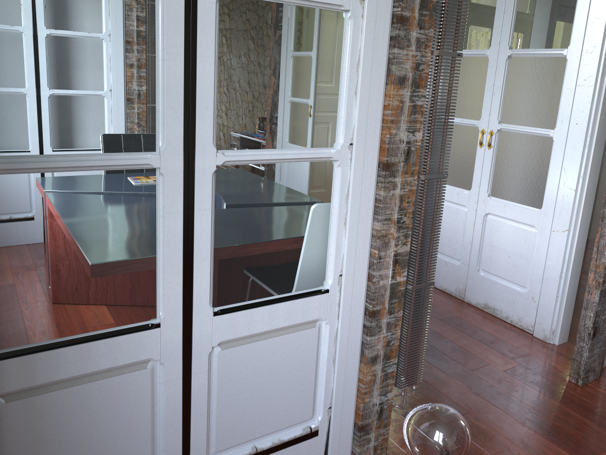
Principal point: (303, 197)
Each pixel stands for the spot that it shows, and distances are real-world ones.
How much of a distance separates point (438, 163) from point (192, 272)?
0.89m

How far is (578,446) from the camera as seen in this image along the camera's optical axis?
2.12 m

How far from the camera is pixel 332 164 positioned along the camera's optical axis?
160 cm

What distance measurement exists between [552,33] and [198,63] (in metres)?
2.31

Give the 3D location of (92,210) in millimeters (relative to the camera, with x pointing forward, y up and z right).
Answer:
(1247, -30, -502)

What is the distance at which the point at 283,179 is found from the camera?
1.52 meters

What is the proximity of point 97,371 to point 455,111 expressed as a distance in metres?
2.80

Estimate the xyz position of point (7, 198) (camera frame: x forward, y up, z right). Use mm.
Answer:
(1145, 0, -645)

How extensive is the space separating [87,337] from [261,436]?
27.4 inches

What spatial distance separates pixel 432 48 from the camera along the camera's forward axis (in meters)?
1.67

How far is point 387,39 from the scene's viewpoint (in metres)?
1.58

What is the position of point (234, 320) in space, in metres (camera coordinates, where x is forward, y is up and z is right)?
(1.51, -0.35, -0.20)

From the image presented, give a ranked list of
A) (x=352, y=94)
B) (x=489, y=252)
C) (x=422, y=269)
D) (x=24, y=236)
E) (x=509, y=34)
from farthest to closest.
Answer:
(x=489, y=252), (x=509, y=34), (x=422, y=269), (x=352, y=94), (x=24, y=236)

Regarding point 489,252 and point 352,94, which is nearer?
point 352,94

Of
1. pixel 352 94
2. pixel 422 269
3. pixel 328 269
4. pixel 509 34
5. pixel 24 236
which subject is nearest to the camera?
pixel 24 236

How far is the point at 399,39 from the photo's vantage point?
1.59 meters

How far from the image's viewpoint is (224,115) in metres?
1.38

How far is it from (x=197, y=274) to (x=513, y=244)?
232cm

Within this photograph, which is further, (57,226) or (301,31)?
(301,31)

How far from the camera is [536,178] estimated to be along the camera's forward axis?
2988 mm

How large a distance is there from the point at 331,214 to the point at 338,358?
500 mm

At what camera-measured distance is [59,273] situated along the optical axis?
1.24 meters

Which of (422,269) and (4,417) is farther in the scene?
(422,269)
